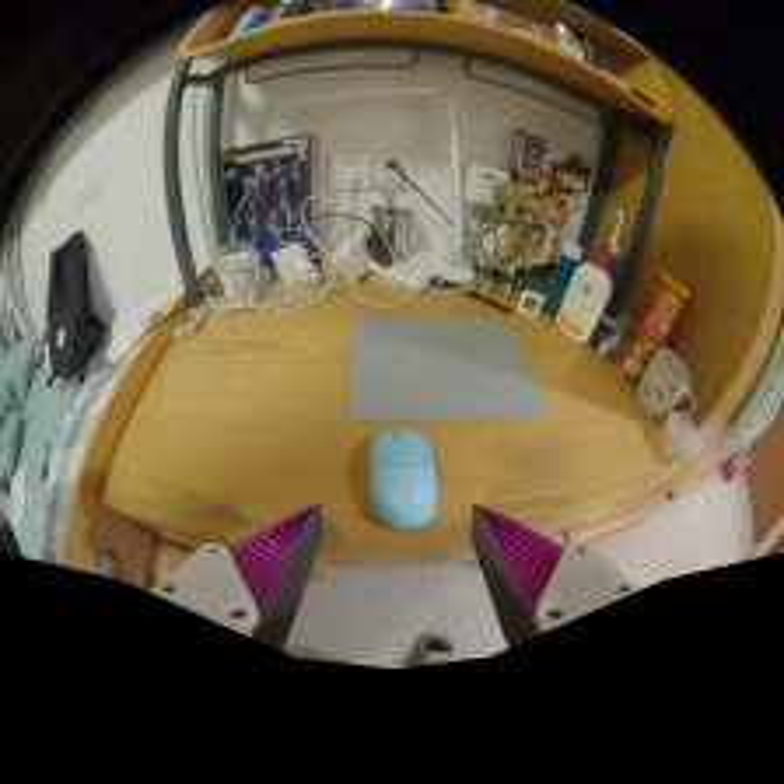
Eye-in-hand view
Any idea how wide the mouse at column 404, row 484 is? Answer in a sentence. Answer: I'd estimate 5.8 cm.
